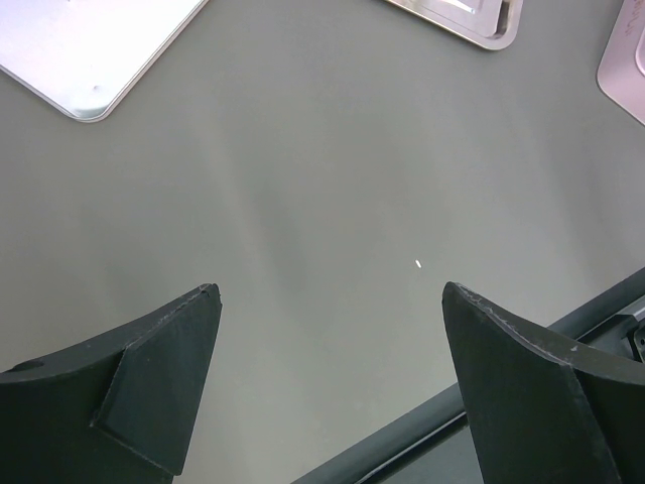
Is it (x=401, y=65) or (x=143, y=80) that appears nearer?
(x=143, y=80)

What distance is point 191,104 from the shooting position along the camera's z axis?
321 mm

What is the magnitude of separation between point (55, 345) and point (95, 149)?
5.78 inches

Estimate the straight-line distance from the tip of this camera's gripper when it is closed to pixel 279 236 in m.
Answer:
0.19

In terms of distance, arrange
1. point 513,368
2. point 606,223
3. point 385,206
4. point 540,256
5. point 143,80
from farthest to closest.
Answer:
1. point 606,223
2. point 540,256
3. point 385,206
4. point 143,80
5. point 513,368

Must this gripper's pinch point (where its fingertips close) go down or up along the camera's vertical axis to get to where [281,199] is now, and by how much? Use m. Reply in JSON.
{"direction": "up", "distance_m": 0.056}

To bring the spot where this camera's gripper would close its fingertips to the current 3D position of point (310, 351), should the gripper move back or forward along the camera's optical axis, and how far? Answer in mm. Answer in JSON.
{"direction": "forward", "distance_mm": 184}

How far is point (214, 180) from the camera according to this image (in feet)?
1.05

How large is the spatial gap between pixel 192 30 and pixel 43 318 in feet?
0.83

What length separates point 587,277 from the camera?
42.7cm

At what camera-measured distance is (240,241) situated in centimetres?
32.3

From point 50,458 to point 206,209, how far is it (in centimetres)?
26.6

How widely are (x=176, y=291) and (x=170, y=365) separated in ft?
0.71

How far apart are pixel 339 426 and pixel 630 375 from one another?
306 millimetres

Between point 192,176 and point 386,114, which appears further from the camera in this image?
point 386,114

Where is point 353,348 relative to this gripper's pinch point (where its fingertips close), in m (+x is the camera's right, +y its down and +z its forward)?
(0.021, 0.073, 0.195)

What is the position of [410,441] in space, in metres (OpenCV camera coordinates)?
(0.076, 0.181, 0.356)

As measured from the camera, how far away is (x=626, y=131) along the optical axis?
1.513 ft

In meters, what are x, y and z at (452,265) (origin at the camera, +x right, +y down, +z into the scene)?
(0.120, 0.022, 0.379)

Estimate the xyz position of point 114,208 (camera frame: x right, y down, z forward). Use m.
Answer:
(-0.163, -0.026, 0.298)

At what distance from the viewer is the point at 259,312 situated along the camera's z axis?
0.32 metres

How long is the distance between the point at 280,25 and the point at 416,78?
138 millimetres

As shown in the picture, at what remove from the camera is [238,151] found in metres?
0.33

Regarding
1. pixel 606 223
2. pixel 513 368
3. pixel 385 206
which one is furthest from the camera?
pixel 606 223

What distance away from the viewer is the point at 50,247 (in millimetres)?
284

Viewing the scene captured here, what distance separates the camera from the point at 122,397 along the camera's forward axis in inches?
3.19
